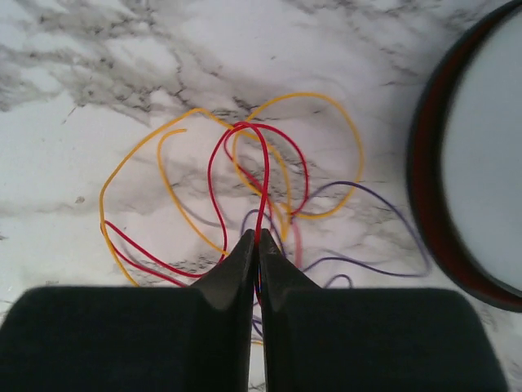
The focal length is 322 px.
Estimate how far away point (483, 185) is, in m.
0.205
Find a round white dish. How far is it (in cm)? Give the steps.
Location: (489, 163)
Edge pixels: (463, 34), (463, 289)
Size in pixels = 289 − 34 = 255 px
Real size ≈ 15.7 cm
Depth = focal length × real size ÷ size in pixels = 322 × 15.7 ÷ 255 = 19.8 cm
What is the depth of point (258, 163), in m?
0.212
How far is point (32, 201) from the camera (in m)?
0.203
